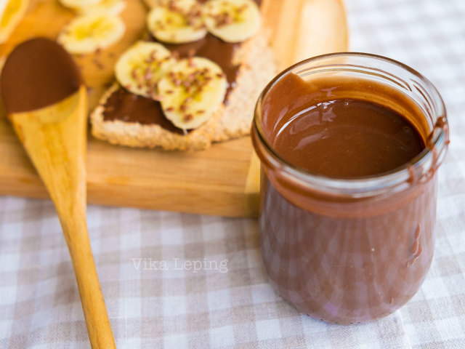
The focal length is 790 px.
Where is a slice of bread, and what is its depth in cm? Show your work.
Location: (211, 129)
Edge pixels: (96, 137), (275, 73)
Size in pixels = √((275 - 96)² + (137 - 73)²) = 190 px
Physical size ≈ 10.1 cm
Distance = focal length × physical size / size in pixels = 790 × 10.1 / 190 = 42.0 cm
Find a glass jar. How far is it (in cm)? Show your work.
Location: (352, 214)
Edge pixels: (330, 321), (382, 57)
Size in pixels = √((382 - 330)² + (321 - 57)²) = 269 px
Physical size ≈ 10.7 cm
Distance = focal length × physical size / size in pixels = 790 × 10.7 / 269 = 31.4 cm
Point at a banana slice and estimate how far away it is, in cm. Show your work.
Location: (192, 91)
Edge pixels: (172, 122), (212, 62)
Size in pixels = √((212 - 172)² + (122 - 62)²) = 72 px
Physical size ≈ 3.9 cm
Distance = focal length × physical size / size in pixels = 790 × 3.9 / 72 = 42.8 cm
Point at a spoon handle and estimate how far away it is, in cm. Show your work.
Location: (67, 195)
Edge pixels: (50, 107), (102, 347)
Size in pixels = √((102 - 50)² + (347 - 107)²) = 246 px
Physical size ≈ 12.3 cm
Distance = focal length × physical size / size in pixels = 790 × 12.3 / 246 = 39.5 cm
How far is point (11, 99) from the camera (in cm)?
42.3
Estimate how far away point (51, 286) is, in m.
0.378
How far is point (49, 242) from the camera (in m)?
0.395
